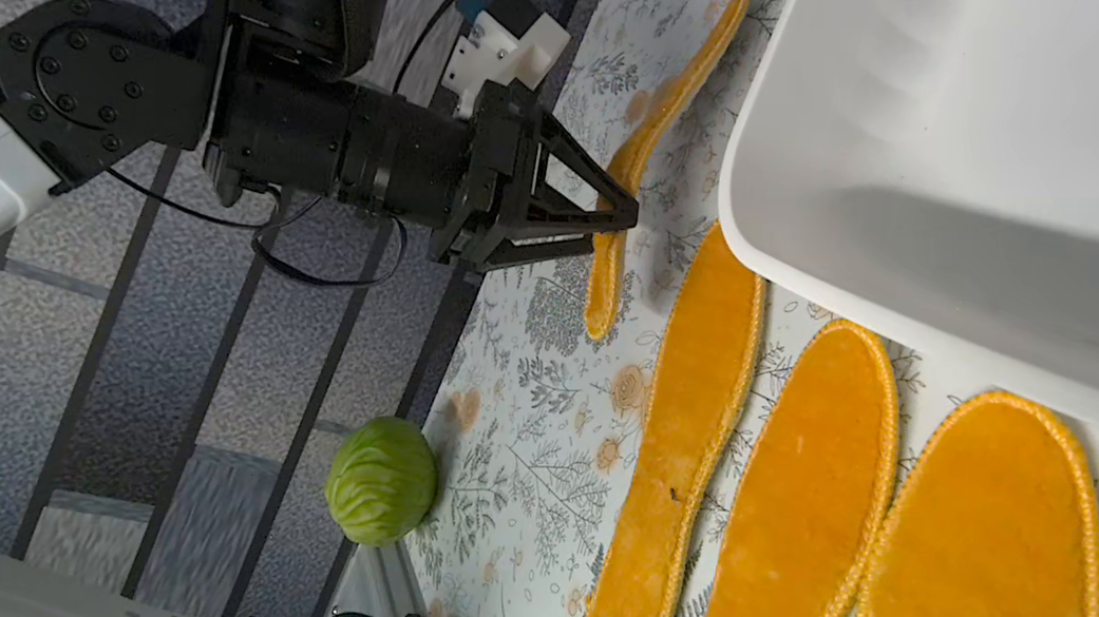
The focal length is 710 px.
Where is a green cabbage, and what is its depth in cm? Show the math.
Location: (384, 467)
Opposite edges: (349, 436), (413, 526)
Apparent size = √((413 - 349)² + (526 - 436)²) = 110 px
Real size ≈ 8.8 cm
Distance = focal length × real size / apparent size = 710 × 8.8 / 110 = 56.8 cm
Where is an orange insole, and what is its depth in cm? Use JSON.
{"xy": [820, 471], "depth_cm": 28.9}
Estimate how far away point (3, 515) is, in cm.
61.2
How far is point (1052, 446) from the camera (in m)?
0.22
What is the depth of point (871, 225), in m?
0.31
